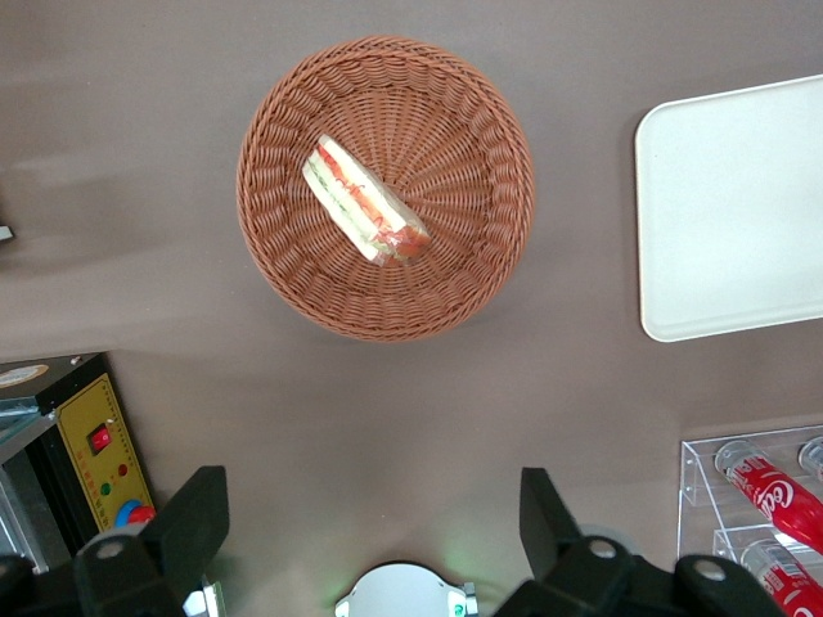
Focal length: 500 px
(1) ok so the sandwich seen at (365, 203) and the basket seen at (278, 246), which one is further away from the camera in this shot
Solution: The basket
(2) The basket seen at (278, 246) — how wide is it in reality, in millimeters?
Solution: 290 millimeters
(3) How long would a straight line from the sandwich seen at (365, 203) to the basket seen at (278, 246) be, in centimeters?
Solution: 13 centimeters
